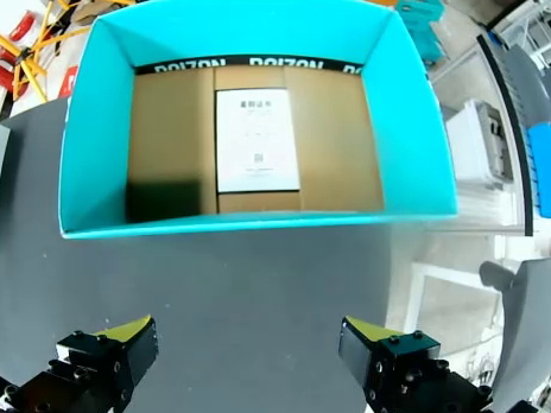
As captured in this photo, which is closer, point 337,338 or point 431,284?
point 337,338

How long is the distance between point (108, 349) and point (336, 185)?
0.346m

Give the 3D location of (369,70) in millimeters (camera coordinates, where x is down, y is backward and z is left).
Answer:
(-227, -351, -159)

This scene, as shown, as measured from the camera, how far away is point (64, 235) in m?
0.172

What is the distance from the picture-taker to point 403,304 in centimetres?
46.6

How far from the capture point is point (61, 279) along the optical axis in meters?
0.300

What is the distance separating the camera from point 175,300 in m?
0.323

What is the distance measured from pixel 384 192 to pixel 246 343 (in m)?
0.311

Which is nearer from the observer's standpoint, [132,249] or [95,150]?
[95,150]

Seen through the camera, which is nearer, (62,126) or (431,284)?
(62,126)

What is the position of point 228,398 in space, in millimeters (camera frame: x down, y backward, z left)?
(309, -314, 70)

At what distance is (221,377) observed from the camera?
317 mm

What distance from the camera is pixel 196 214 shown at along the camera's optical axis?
0.337 metres

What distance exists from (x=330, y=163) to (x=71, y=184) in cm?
33.6

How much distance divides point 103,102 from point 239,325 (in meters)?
0.364

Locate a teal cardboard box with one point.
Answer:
[249, 223]

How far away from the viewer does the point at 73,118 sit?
188 millimetres

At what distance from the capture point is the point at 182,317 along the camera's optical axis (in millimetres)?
322
